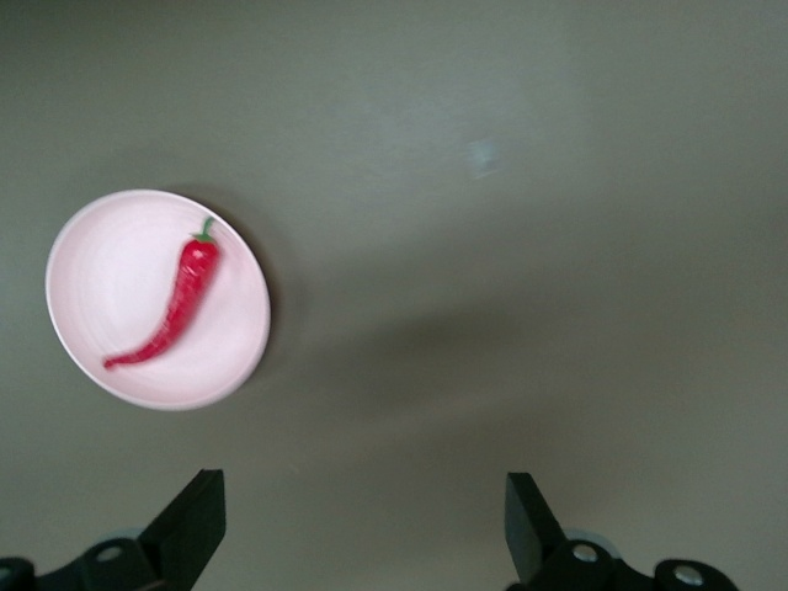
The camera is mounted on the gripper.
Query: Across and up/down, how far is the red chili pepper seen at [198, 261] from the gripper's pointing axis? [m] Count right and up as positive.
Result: (-0.162, 0.074)
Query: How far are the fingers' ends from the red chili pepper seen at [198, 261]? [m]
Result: 0.310
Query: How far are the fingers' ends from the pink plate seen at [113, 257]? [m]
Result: 0.375
